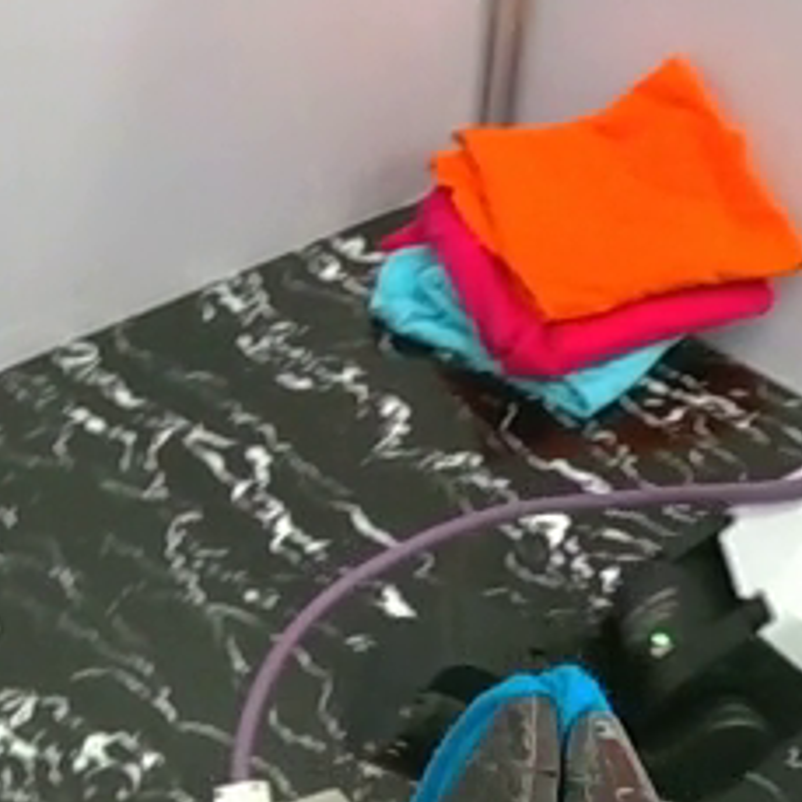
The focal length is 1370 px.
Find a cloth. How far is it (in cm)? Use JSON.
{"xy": [635, 201], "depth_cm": 102.4}
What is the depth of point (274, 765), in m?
0.72
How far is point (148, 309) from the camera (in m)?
1.00
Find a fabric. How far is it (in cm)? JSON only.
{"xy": [418, 299], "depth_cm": 102.2}
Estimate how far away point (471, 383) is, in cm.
99.2
